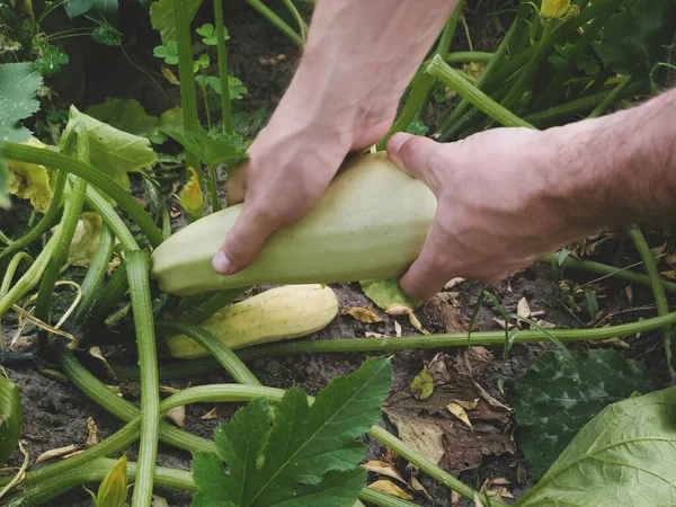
The camera's distance to the green stalk near x=277, y=394 comes out to 78.6 centimetres.
Out of the green leaf near x=569, y=399 and the pale green zucchini near x=318, y=241, the one further from the camera is the green leaf.
Taking depth into account, the thick plant stem near x=127, y=407 and the pale green zucchini near x=318, y=241 are 19.8 centimetres apart.
The thick plant stem near x=127, y=407 sits 84.0 centimetres from the camera.
Measured end to end, the pale green zucchini near x=318, y=241 is approximately 21.1 centimetres.
